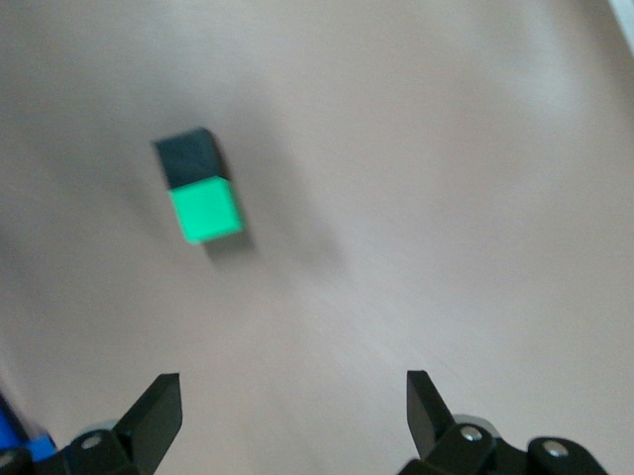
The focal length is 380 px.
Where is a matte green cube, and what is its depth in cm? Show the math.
Position in the image: (205, 207)
Endpoints: (198, 181), (215, 237)
Size in the image = √((215 - 198)² + (237 - 181)²) = 59 px
Physical size ≈ 3.7 cm
Depth = focal length × physical size / size in the image = 380 × 3.7 / 59 = 23.8 cm
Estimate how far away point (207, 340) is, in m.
0.291
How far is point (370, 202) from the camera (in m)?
0.286
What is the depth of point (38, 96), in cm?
26.8
